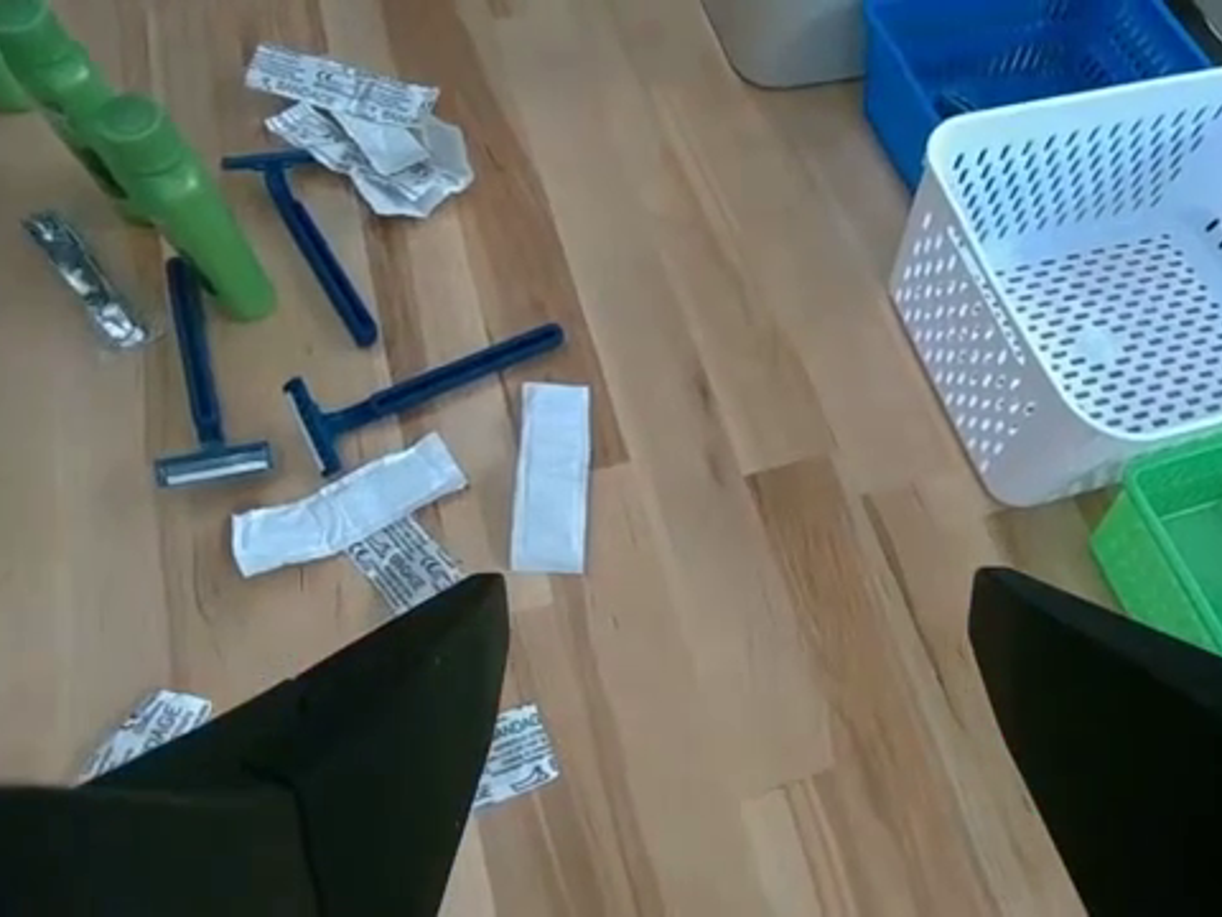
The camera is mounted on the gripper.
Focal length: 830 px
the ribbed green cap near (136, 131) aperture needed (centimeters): 2.2
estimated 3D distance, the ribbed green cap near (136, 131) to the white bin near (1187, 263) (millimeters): 458
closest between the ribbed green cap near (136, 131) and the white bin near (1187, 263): ribbed green cap
